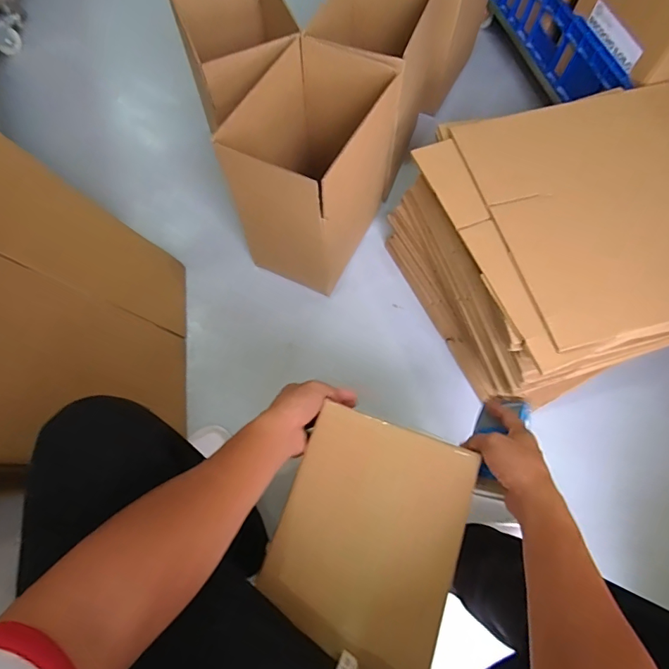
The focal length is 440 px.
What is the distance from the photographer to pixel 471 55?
128.3 cm

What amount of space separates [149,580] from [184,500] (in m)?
0.065

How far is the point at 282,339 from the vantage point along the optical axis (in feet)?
3.381

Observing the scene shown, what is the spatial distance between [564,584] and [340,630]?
23.2cm

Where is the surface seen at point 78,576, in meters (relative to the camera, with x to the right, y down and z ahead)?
(-0.173, 0.163, 0.296)

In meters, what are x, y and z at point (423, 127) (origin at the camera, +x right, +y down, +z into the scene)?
(0.247, -0.574, 1.212)

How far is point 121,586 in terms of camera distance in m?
0.302

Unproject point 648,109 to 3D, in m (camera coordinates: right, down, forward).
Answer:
(0.618, -0.443, 0.862)

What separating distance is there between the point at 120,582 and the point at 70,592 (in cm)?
3.0

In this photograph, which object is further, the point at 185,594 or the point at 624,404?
the point at 624,404

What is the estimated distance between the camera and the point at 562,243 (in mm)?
750

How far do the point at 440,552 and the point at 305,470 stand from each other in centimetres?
17.2

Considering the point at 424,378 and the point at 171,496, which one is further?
the point at 424,378

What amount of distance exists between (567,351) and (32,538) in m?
0.697

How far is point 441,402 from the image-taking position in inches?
36.52

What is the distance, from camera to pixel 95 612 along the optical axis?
284mm

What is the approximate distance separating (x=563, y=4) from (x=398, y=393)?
991mm

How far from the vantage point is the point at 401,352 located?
3.232ft

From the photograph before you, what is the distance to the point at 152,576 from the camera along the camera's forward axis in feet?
1.042

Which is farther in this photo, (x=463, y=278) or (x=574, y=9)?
(x=574, y=9)

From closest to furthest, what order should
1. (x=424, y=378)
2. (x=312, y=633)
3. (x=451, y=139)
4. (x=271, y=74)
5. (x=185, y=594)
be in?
1. (x=185, y=594)
2. (x=312, y=633)
3. (x=271, y=74)
4. (x=451, y=139)
5. (x=424, y=378)

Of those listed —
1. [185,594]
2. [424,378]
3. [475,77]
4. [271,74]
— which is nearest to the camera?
[185,594]

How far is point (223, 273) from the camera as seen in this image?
1016 mm
